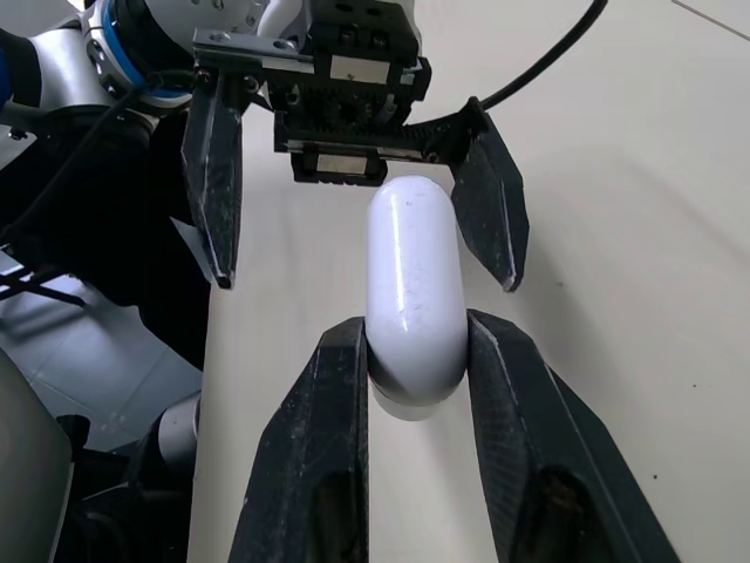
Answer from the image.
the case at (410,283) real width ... 0.020m
